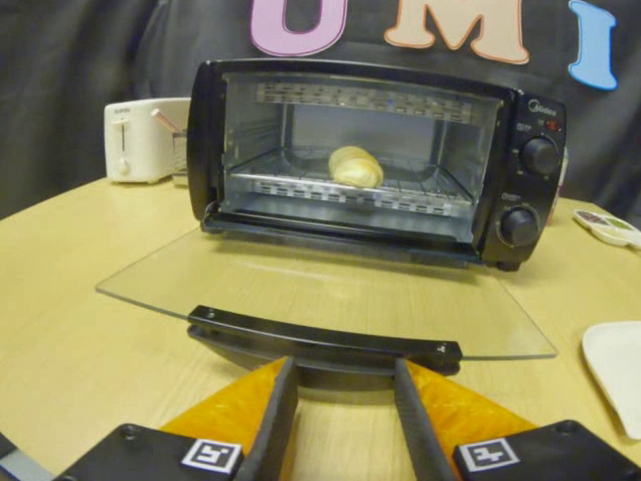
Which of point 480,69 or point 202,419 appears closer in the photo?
point 202,419

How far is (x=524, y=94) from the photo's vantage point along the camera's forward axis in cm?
21.9

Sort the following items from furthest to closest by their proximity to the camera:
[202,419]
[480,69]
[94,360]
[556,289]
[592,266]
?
1. [480,69]
2. [592,266]
3. [556,289]
4. [94,360]
5. [202,419]

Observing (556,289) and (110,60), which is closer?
(556,289)

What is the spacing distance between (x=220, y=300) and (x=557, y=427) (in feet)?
0.801

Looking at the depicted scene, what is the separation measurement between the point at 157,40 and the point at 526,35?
1014 millimetres

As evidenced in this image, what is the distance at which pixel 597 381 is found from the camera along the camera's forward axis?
0.160 m

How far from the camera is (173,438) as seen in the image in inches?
2.72

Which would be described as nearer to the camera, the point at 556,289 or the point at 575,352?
the point at 575,352

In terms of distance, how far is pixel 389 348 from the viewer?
14.8 centimetres

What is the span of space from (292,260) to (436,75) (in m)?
0.237

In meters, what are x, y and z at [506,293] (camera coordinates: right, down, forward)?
(0.181, 0.061, 0.283)

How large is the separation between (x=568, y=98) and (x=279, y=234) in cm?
80.2

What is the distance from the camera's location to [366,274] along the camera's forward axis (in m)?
0.305

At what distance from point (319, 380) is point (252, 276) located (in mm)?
148

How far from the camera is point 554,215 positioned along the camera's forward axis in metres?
0.537

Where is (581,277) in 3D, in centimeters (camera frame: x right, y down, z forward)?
(32.1, 5.5, 31.4)

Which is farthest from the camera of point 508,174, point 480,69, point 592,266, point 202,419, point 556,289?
point 480,69

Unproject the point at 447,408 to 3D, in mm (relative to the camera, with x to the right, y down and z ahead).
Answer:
(43, 68, 96)

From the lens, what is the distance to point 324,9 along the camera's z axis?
0.617 m

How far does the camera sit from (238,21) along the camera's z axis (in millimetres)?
668

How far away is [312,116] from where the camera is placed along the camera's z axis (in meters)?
0.457

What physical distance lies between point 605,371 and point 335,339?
0.213m
